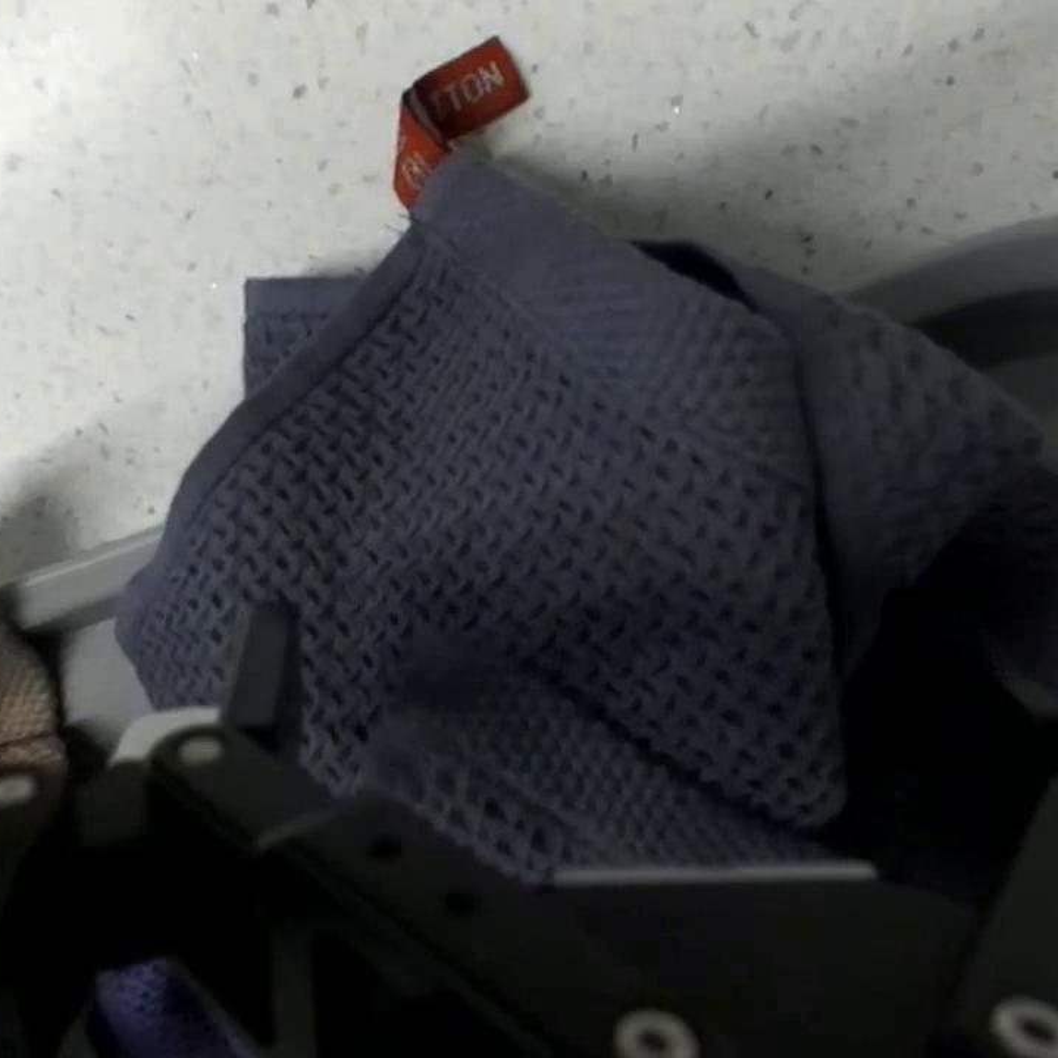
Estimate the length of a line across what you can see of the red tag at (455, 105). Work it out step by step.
True span ~ 3.1 cm
Endpoints: (394, 162), (510, 55)
Span in the image = sqrt((510 - 394)**2 + (162 - 55)**2) = 158 px
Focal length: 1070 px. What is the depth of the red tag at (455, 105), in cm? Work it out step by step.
Depth = focal length * true span / span in the image = 1070 * 3.1 / 158 = 21.0 cm
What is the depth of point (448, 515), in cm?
17.2
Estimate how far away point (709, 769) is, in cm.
15.3
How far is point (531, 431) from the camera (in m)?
0.16
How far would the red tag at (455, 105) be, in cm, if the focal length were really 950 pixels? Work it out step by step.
Depth = focal length * true span / span in the image = 950 * 3.1 / 158 = 18.6 cm
